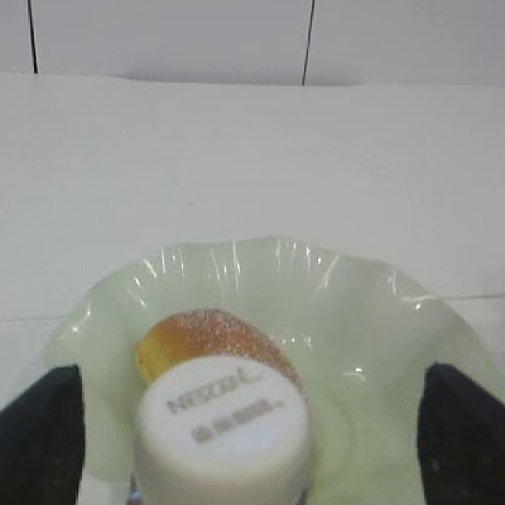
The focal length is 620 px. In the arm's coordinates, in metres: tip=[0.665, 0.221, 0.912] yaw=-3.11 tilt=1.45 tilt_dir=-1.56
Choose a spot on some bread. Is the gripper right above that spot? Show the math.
Bread: pixel (208, 344)
Spot straight below the gripper: (252, 410)
Offset right in the picture: about -0.008 m
Offset up in the picture: about 0.142 m
Picture right, in the arm's axes = (cos(yaw), sin(yaw)) = (cos(-3.11), sin(-3.11)) = (-1.000, -0.032)
Picture up, in the arm's axes = (-sin(yaw), cos(yaw)) = (0.032, -1.000)
Move = offset right * picture right + offset up * picture up = -0.008 * (-1.000, -0.032) + 0.142 * (0.032, -1.000) = (0.013, -0.142) m
New position = tip + move = (0.665, 0.221) + (0.013, -0.142) = (0.678, 0.079) m
Length of the move = sqrt(0.013^2 + (-0.142)^2) = 0.143 m
Lined up (within 0.02 m)? 0.143 >= 0.02, so no
